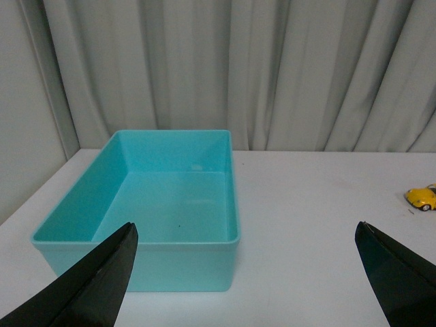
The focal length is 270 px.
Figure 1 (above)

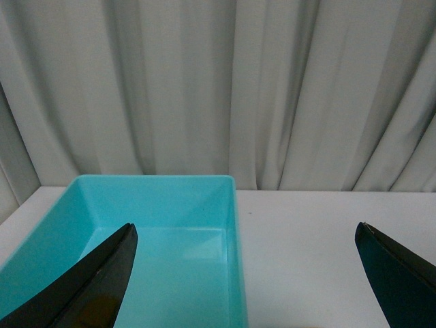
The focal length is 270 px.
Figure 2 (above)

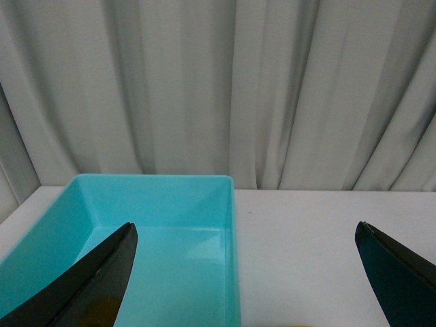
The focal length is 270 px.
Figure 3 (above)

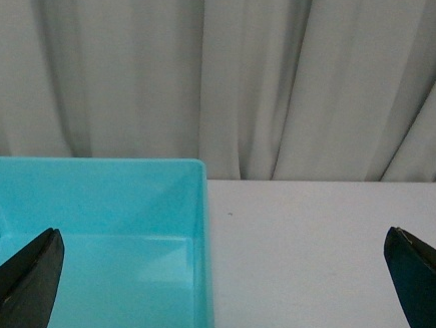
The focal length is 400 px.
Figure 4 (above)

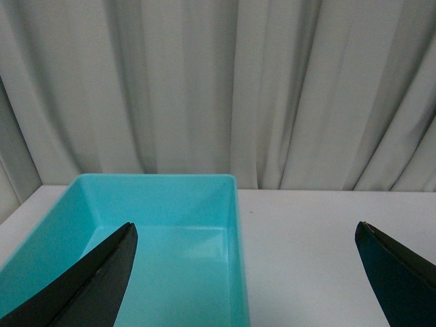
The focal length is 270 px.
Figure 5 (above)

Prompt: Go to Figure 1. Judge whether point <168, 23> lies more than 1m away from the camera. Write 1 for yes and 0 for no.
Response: 0

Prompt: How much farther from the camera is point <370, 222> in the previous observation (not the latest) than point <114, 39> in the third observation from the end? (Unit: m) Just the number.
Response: 0.101

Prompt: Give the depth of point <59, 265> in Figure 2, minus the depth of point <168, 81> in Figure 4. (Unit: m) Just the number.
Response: -0.116

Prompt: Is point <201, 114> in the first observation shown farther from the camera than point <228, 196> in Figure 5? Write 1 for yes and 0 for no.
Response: 1

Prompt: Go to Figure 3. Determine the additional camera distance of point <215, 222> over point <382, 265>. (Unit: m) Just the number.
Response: 0.364

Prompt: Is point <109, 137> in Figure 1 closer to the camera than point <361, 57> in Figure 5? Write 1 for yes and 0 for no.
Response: 0

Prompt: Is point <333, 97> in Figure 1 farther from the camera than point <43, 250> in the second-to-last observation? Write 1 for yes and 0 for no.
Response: 1

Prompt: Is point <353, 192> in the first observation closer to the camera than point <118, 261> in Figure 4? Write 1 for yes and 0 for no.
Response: 0

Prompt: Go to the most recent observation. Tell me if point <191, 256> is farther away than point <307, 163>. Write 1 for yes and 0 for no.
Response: 0

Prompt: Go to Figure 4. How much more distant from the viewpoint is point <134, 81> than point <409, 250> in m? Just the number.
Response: 0.368

